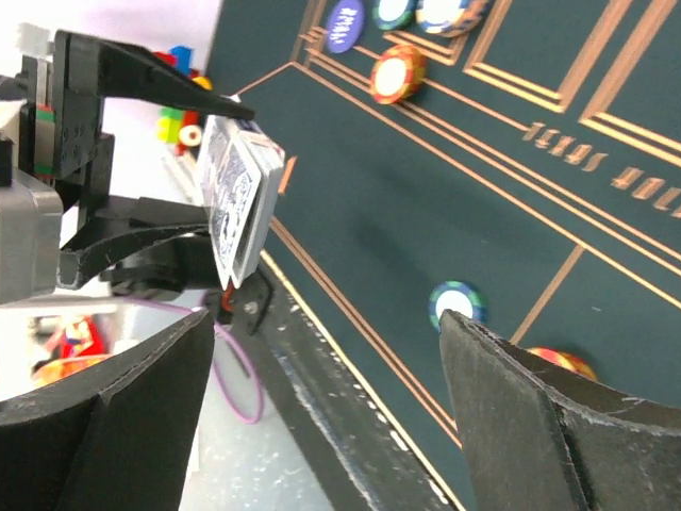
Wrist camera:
1. how much behind the cards located at column 235, row 202 is the point at column 534, row 179
Give it in millimeters. Roughly is fine.
53
2. Quick one: depth of the point at column 481, row 39? Give it in millimeters. Roughly is fine.
310
3. What depth would a depth sensor at the camera report for the point at column 298, row 487? Give it in millimeters. Roughly is fine.
452
4. Of the two, the point at column 354, row 237 and the point at column 569, row 353, which is closest to the camera?
point at column 569, row 353
5. the depth at the point at column 332, row 467? Give it in millimeters. Roughly is fine.
415
